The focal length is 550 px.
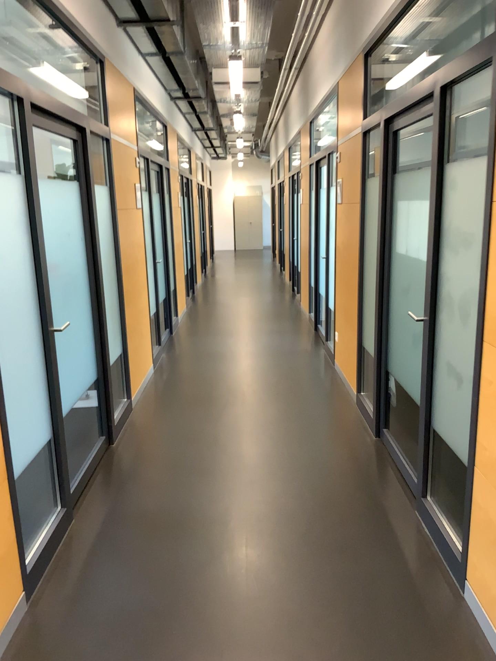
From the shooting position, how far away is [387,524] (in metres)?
2.75

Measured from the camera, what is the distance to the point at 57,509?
2.70m

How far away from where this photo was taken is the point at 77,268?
3176 millimetres

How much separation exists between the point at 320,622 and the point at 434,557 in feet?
2.19

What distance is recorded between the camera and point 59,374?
2.76 meters

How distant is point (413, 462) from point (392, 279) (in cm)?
108

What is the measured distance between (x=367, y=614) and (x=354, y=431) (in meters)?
1.77

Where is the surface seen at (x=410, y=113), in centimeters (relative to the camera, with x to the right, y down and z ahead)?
(84, -107, 282)

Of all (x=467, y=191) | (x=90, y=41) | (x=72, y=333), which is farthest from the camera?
(x=90, y=41)

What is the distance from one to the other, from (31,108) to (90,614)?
222 centimetres

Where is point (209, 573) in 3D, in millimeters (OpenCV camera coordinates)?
(-166, 1101, 2430)

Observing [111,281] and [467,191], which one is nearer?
[467,191]

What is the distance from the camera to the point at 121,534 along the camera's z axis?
2721 mm

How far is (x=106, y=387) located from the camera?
371cm

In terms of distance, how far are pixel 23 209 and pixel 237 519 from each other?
1805 millimetres

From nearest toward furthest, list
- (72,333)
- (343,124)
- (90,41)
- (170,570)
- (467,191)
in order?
(467,191), (170,570), (72,333), (90,41), (343,124)

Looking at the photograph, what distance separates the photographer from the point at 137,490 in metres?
3.14

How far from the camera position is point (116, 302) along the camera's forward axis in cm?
397

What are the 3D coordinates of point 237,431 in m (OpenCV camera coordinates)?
(-0.07, 0.77, 3.94)

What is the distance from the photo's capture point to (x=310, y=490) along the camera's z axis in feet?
10.1

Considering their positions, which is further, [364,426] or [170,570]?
[364,426]

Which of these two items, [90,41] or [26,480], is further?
[90,41]

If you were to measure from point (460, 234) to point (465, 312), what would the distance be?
0.32 metres
